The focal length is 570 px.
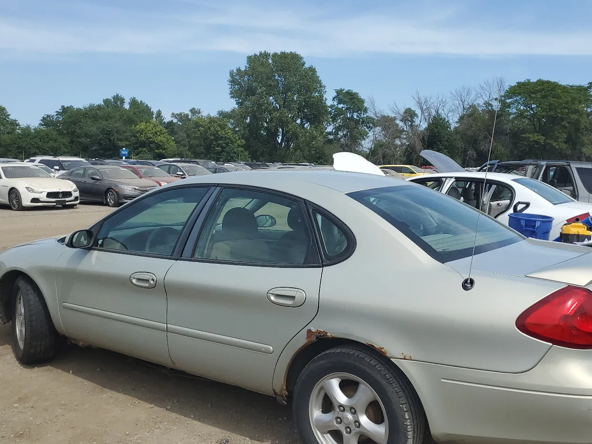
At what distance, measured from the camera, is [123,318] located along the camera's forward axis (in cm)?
384

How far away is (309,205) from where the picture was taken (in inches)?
129

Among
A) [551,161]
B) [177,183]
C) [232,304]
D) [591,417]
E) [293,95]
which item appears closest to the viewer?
[591,417]

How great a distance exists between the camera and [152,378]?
437cm

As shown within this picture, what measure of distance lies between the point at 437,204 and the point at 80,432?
2.61 metres

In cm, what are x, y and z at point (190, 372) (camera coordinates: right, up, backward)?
(-66, -94, -361)

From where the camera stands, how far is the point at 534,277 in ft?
8.45

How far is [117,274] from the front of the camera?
3869 mm

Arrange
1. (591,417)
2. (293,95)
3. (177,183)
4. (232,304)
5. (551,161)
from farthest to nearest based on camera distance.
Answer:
1. (293,95)
2. (551,161)
3. (177,183)
4. (232,304)
5. (591,417)

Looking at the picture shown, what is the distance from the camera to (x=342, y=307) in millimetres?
2836

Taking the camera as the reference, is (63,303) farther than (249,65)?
No

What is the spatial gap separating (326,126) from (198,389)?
67.1 meters

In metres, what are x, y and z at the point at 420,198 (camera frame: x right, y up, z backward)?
(0.78, 0.15, -3.58)

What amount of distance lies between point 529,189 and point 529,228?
6.43 feet

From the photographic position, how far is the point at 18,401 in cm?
398

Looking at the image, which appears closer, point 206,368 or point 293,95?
point 206,368

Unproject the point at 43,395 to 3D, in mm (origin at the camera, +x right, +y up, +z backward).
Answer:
(-1754, -1210, -4061)

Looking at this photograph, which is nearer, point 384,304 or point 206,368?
point 384,304

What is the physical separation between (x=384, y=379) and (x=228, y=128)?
229 feet

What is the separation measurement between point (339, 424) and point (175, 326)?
1215 millimetres

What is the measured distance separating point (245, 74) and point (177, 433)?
229ft

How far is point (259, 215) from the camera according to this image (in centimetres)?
356

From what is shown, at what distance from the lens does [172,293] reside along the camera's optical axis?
355cm
